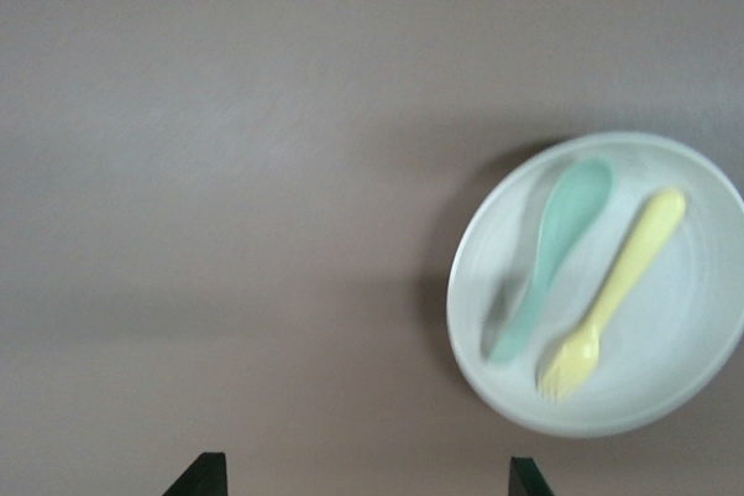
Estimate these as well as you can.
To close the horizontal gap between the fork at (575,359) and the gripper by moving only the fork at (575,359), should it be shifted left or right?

left

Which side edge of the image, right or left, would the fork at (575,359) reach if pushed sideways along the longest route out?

left

